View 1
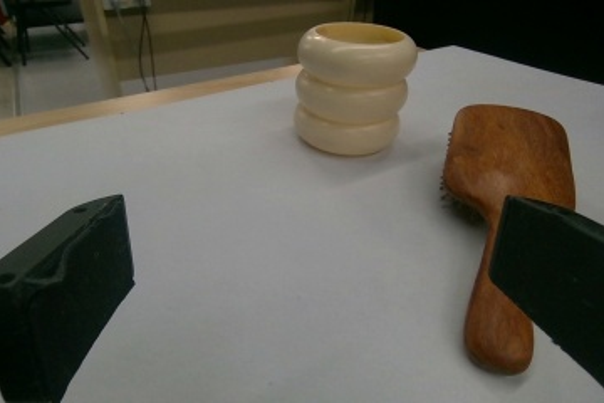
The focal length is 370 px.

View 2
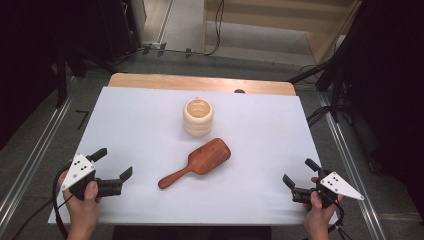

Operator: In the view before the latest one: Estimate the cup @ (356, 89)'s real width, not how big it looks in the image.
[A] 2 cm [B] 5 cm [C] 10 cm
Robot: C
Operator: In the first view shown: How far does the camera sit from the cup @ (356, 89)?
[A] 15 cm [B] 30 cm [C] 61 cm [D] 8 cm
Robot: B
